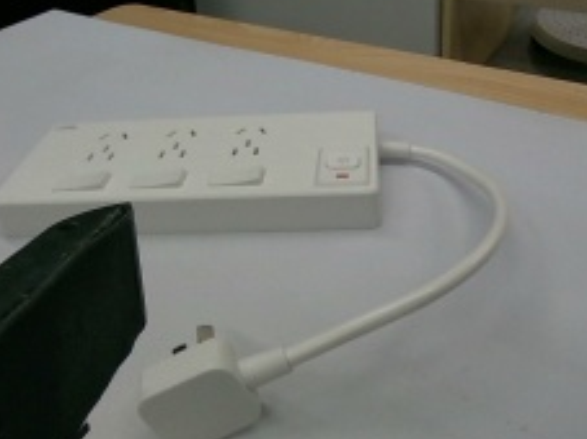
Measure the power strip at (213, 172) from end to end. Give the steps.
True size ~ 21.0 cm
Endpoints: (8, 178), (375, 169)
Size in the image = sqrt((375 - 8)**2 + (178 - 169)**2) = 367 px
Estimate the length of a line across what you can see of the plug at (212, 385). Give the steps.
True size ~ 3.9 cm
Endpoints: (182, 347), (247, 428)
Size in the image = sqrt((247 - 182)**2 + (428 - 347)**2) = 104 px
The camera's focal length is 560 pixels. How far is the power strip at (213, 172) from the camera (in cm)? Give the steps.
Distance from the camera = focal length * true size / size in the image = 560 * 21.0 / 367 = 32.0 cm
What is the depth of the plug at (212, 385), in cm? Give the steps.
Distance from the camera = focal length * true size / size in the image = 560 * 3.9 / 104 = 21.0 cm
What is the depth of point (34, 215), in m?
0.306
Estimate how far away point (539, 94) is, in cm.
45.8
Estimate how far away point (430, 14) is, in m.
1.537
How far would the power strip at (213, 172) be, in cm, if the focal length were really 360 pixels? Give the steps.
Distance from the camera = focal length * true size / size in the image = 360 * 21.0 / 367 = 20.6 cm
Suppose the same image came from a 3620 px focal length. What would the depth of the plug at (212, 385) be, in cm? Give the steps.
Distance from the camera = focal length * true size / size in the image = 3620 * 3.9 / 104 = 135.8 cm
